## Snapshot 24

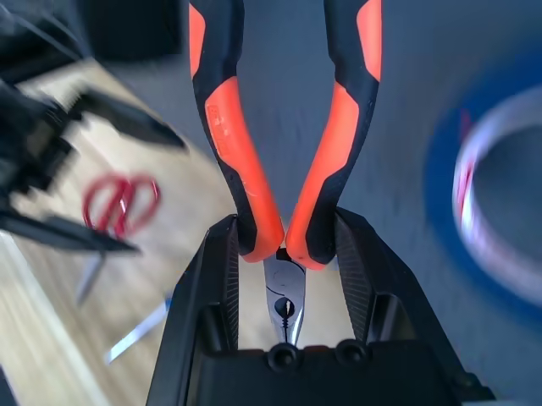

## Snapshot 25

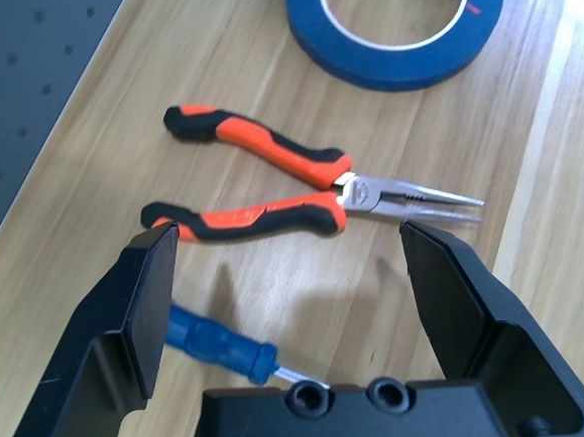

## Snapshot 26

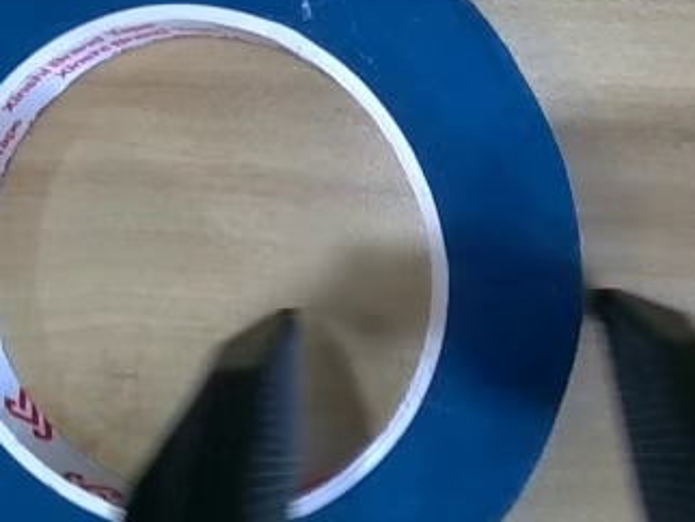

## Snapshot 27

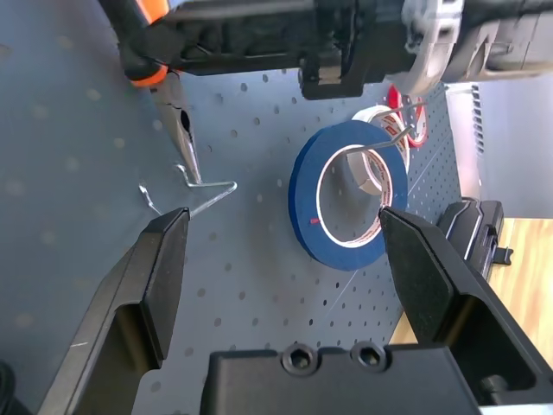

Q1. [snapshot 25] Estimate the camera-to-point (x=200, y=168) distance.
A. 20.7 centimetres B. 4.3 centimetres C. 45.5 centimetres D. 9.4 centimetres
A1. A.

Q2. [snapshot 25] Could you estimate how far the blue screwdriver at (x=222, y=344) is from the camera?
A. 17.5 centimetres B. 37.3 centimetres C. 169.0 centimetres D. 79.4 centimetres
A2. A.

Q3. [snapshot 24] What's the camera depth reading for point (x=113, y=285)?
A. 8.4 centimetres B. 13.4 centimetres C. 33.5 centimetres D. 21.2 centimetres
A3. C.

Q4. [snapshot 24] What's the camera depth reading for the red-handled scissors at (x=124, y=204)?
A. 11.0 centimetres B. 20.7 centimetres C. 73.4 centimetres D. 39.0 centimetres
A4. D.

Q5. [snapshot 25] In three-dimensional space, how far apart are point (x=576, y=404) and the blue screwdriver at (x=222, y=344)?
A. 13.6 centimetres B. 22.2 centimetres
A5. A.

